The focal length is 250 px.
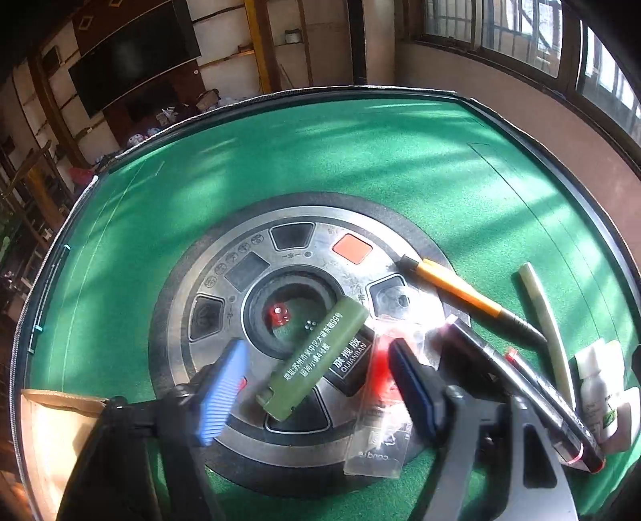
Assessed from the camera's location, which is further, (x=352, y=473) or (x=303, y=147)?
(x=303, y=147)

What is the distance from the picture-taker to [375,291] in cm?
15.4

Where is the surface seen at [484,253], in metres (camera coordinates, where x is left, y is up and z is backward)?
(-0.134, 0.018, -0.162)

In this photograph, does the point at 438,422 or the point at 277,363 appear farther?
the point at 277,363

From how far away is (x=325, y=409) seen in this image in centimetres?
11.9

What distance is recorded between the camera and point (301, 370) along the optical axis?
0.403 feet

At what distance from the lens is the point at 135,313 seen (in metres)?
0.16

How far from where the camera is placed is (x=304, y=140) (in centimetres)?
27.9

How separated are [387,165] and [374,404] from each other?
22.1 cm

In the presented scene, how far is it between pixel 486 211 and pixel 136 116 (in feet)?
8.65

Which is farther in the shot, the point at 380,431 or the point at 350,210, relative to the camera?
the point at 350,210

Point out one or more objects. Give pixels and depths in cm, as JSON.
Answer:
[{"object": "olive-green lighter", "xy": [316, 360], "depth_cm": 12.5}, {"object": "round metal hub", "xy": [224, 288], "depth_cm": 16.6}, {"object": "green-felt desk", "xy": [360, 160], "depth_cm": 24.0}]

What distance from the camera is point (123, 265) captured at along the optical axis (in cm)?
19.6

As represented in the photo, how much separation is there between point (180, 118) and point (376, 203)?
7.426 ft

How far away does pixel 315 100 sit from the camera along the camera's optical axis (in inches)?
14.62

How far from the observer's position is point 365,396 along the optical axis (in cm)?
12.0

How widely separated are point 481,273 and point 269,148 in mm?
271

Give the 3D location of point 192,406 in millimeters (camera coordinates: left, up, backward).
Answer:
(42, -44, -67)
